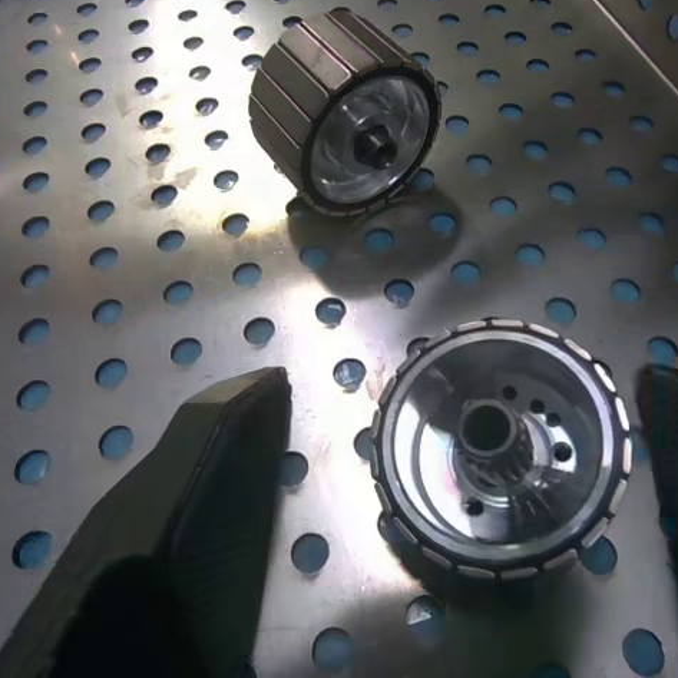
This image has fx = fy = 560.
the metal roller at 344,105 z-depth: 4.3 in
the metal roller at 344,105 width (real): 1.5 in
